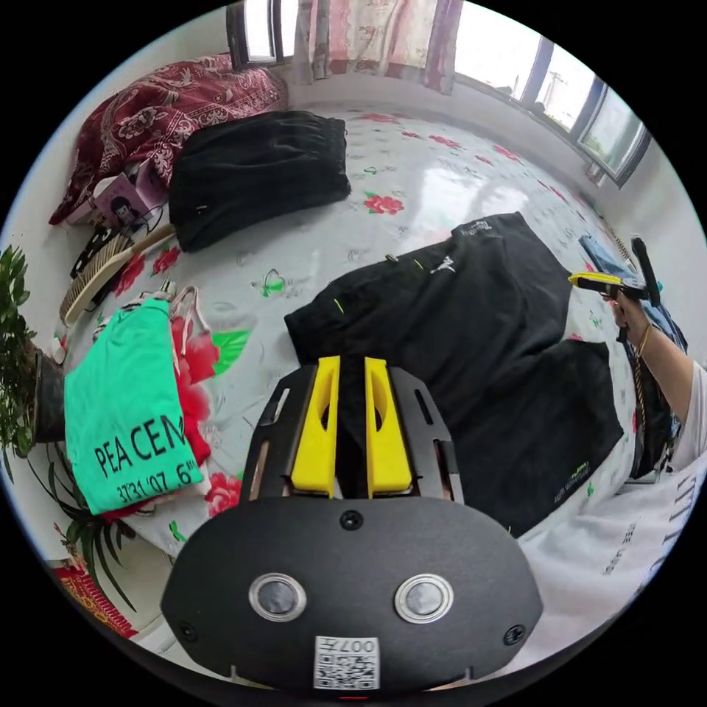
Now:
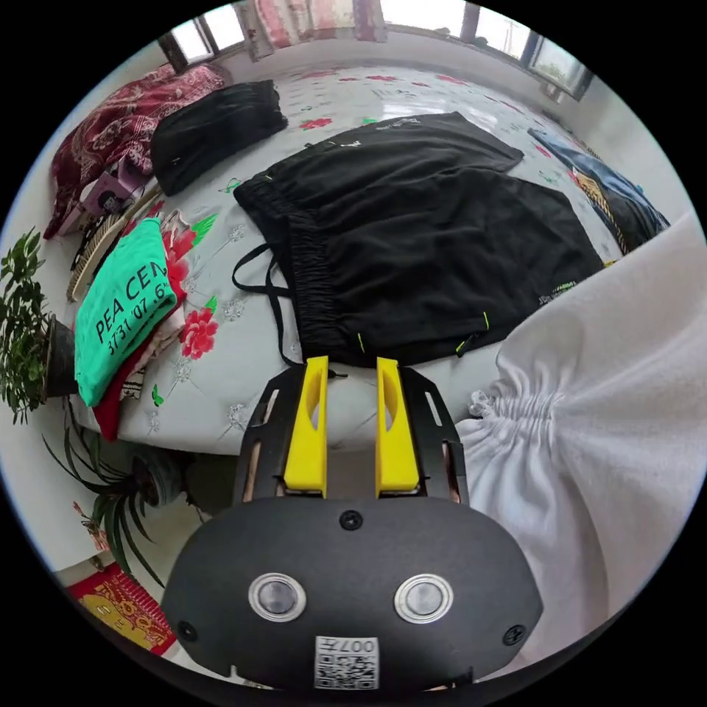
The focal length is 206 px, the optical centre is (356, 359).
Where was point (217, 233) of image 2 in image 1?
[250, 371]
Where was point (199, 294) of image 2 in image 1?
[226, 455]
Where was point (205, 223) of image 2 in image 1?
[232, 341]
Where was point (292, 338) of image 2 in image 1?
hidden
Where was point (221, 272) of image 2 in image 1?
hidden
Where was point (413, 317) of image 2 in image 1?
hidden
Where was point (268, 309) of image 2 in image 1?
hidden
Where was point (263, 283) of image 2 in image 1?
hidden
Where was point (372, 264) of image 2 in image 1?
hidden
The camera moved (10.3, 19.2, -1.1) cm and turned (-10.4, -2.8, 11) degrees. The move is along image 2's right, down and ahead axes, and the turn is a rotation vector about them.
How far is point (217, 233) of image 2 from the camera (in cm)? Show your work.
In image 1: (250, 371)
Lens distortion: too large to triangulate
Depth by eye ≈ 24.2 cm
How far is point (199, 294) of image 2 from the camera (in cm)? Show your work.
In image 1: (226, 455)
Lens distortion: too large to triangulate
Depth by eye ≈ 23.4 cm
